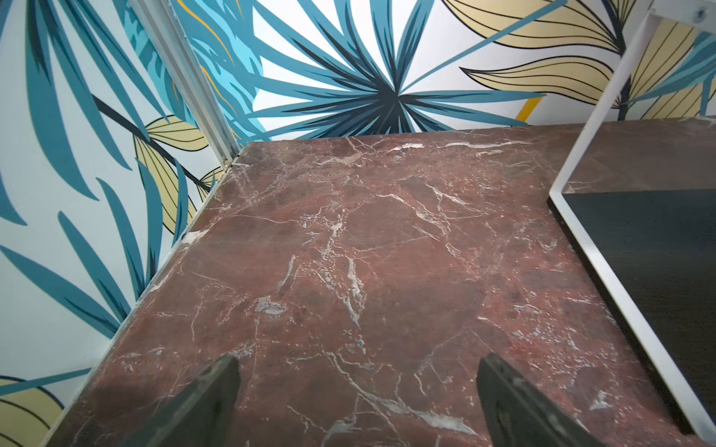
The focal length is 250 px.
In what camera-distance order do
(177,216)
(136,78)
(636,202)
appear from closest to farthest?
(636,202)
(136,78)
(177,216)

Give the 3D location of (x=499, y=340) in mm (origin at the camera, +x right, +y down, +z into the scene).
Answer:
(114, 89, 200)

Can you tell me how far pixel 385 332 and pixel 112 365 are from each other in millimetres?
242

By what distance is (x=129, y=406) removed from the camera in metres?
0.198

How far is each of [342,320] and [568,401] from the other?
17.0 centimetres

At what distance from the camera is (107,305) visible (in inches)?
11.21

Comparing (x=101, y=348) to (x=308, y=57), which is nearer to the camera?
(x=101, y=348)

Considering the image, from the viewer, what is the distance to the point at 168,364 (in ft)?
0.709

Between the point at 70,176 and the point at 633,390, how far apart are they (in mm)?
510

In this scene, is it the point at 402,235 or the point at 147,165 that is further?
the point at 147,165

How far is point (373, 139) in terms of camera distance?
16.44 inches

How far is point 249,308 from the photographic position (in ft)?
0.795

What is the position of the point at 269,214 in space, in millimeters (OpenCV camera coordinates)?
(-115, -10, 327)

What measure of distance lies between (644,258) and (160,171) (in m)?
0.558

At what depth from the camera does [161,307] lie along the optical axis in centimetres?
25.4

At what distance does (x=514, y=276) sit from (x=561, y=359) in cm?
6.8

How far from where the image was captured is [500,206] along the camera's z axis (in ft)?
0.954

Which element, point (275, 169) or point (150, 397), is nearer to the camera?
point (150, 397)

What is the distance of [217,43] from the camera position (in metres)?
0.366

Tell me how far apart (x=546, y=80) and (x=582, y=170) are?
14.5 centimetres

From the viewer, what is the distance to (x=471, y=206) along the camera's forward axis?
0.295 m

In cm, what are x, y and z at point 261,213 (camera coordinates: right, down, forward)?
(-12.7, -1.1, 33.0)

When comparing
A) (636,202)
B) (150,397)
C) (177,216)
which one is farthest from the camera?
(177,216)
